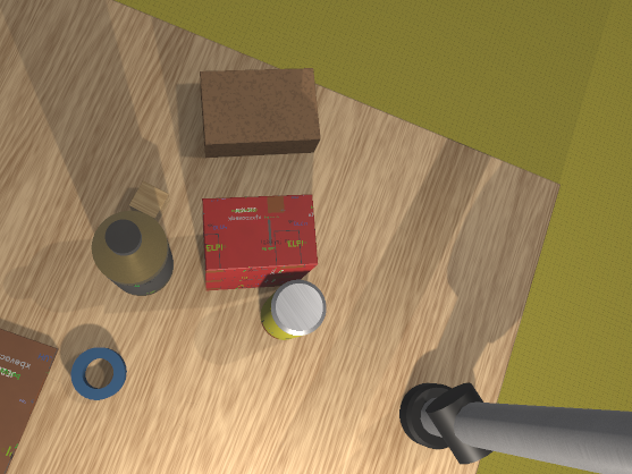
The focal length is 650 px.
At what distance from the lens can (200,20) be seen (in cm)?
179.9

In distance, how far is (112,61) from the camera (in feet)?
2.521

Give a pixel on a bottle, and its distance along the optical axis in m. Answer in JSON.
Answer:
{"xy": [133, 253], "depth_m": 0.580}

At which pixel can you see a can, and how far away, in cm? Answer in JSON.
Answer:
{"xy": [293, 310], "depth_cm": 61.4}

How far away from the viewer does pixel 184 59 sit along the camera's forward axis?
0.783 metres

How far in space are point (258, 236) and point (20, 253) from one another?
300 millimetres

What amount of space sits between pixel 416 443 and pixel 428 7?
149.9 centimetres

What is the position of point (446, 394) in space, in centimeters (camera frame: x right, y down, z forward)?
(13.2, 15.9, 66.4)

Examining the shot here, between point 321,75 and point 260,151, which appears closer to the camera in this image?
point 260,151

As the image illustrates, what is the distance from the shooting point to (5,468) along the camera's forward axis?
66.0 cm

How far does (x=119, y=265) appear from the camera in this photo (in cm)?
58.9

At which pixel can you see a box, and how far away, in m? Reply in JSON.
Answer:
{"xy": [258, 240], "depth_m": 0.585}

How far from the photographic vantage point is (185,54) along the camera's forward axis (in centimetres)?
78.4

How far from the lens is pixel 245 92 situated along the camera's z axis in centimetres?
73.5

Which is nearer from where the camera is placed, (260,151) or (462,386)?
(462,386)

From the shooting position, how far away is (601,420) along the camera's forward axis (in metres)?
0.420

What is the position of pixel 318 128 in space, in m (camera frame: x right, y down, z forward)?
(0.002, -0.122, 0.741)

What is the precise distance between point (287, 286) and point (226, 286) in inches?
4.51

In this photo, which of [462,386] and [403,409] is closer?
[462,386]

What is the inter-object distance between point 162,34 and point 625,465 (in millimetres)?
658
